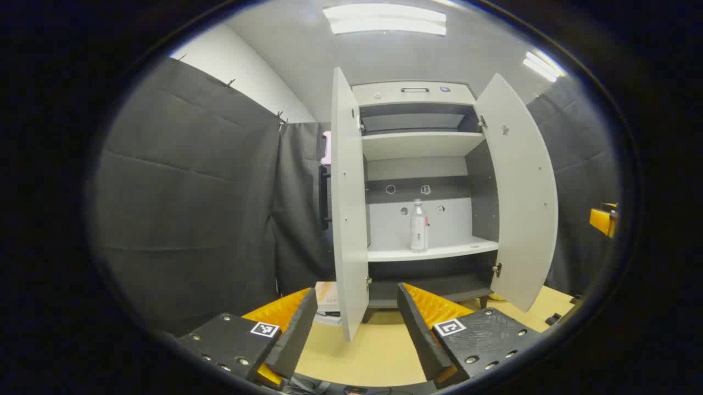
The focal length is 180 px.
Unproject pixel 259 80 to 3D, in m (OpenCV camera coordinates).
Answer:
(-1.085, -1.600, 1.359)

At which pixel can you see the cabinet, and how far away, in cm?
[417,96], 55.9 cm

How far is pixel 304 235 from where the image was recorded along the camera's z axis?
3.590 ft

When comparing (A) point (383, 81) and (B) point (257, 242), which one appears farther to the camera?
(B) point (257, 242)

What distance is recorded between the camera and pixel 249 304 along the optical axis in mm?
703

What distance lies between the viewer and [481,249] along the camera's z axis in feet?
1.477

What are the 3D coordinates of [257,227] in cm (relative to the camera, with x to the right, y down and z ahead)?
(-58.0, 18.3, 95.8)

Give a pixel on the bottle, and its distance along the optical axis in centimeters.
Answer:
(418, 226), 57.8 centimeters

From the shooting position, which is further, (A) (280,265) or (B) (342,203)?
(A) (280,265)

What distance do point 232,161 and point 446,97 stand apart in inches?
44.77

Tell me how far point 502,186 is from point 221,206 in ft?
4.029

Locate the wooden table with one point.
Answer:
(373,356)

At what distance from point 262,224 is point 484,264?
1.223 meters

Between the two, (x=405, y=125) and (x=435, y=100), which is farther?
(x=405, y=125)

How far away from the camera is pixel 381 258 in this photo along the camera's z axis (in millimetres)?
532

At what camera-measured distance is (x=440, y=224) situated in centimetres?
76.7

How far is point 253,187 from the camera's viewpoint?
0.972 meters

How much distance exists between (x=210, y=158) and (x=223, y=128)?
0.779 feet

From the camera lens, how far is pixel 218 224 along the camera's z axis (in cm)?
68.3

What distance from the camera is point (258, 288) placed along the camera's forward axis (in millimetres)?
815
